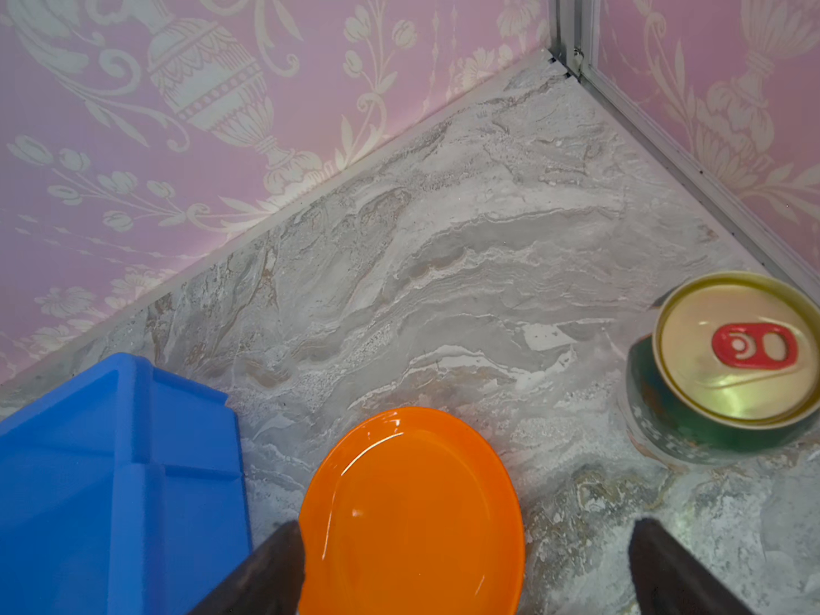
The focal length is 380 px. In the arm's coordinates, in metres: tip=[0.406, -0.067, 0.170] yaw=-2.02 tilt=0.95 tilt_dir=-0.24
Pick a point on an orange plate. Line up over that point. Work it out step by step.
Orange plate: pixel (411, 513)
Where the gripper would land: (532, 530)
Offset right in the image ~ -0.078 m
Offset up in the image ~ 0.010 m
Image right, in the arm's axes = (cos(yaw), sin(yaw)) = (cos(-2.02), sin(-2.02)) = (-0.434, -0.901)
Image up, in the arm's axes = (-sin(yaw), cos(yaw)) = (0.901, -0.434)
Move = offset right * image right + offset up * image up = -0.078 * (-0.434, -0.901) + 0.010 * (0.901, -0.434) = (0.043, 0.066) m
Target = tip + move = (0.406, -0.067) + (0.043, 0.066) = (0.449, -0.001) m
Length of the move = sqrt(0.043**2 + 0.066**2) = 0.079 m
Lined up before the move (within 0.02 m)? 0.079 >= 0.02, so no
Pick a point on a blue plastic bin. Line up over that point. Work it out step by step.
Blue plastic bin: pixel (87, 522)
Where the gripper would land: (532, 530)
Offset right in the image ~ -0.365 m
Offset up in the image ~ 0.007 m
Image right, in the arm's axes = (cos(yaw), sin(yaw)) = (cos(-2.02), sin(-2.02)) = (-0.434, -0.901)
Image up, in the arm's axes = (-sin(yaw), cos(yaw)) = (0.901, -0.434)
Move = offset right * image right + offset up * image up = -0.365 * (-0.434, -0.901) + 0.007 * (0.901, -0.434) = (0.165, 0.326) m
Target = tip + move = (0.406, -0.067) + (0.165, 0.326) = (0.571, 0.259) m
Length of the move = sqrt(0.165**2 + 0.326**2) = 0.365 m
Lined up before the move (within 0.02 m)? 0.365 >= 0.02, so no
